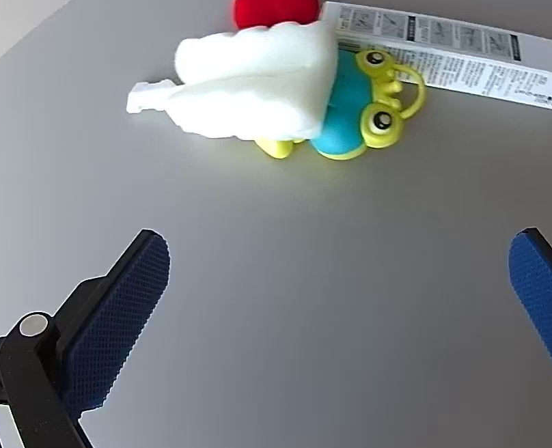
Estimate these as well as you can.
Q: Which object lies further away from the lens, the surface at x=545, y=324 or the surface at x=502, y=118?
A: the surface at x=502, y=118
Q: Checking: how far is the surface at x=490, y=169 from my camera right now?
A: approximately 7 in
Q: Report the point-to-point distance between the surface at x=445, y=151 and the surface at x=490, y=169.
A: approximately 1 in
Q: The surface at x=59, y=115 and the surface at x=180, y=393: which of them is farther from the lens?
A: the surface at x=59, y=115
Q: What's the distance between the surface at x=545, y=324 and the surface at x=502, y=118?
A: approximately 6 in
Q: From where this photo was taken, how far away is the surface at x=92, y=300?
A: approximately 3 in
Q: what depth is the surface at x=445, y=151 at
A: approximately 8 in
